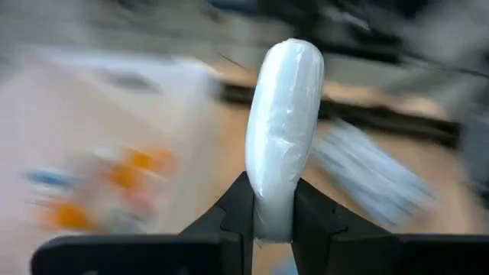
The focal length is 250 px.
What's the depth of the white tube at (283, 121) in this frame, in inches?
4 in or so.

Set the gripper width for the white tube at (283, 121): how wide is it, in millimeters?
My estimate is 24 mm.

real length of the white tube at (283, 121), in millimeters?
Roughly 74 mm at its longest.

